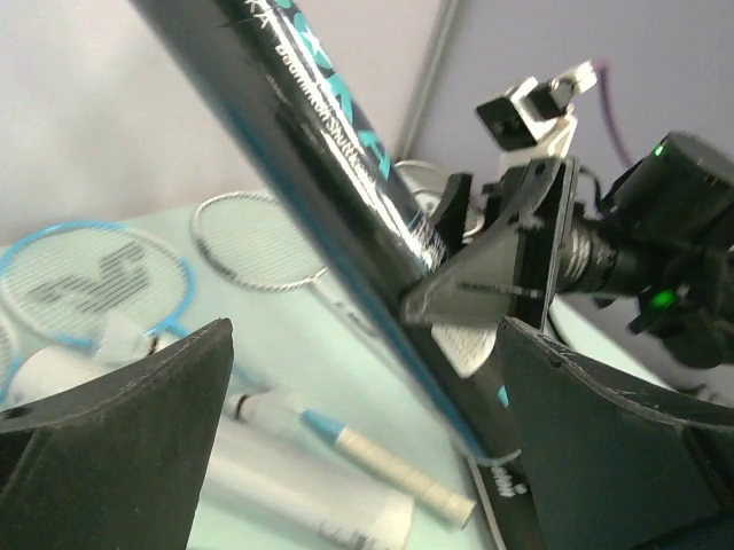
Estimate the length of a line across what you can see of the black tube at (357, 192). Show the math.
Real span ~ 5.7 cm
Opposite edges: (305, 231), (392, 166)
Span in the image = sqrt((392 - 305)**2 + (231 - 166)**2) = 109 px
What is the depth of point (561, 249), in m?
0.255
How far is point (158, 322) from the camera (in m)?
0.554
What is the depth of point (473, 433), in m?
0.288
